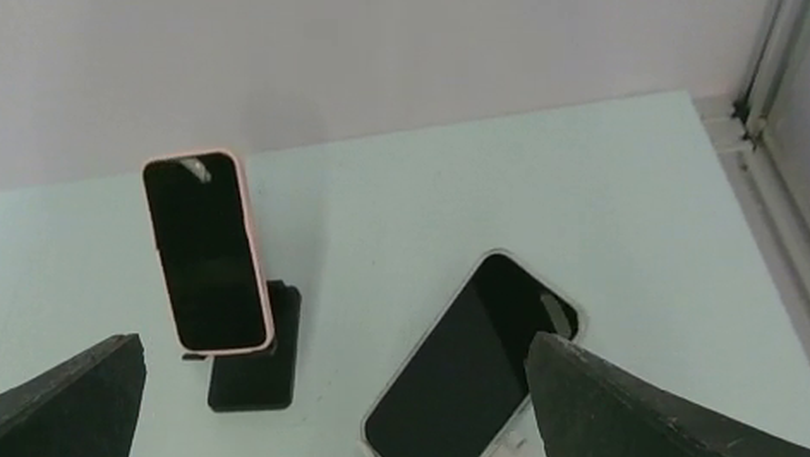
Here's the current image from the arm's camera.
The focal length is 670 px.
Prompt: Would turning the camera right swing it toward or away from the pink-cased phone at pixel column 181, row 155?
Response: away from

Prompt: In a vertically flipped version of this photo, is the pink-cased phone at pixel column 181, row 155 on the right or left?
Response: left

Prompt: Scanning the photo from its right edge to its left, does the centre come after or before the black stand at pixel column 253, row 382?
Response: before

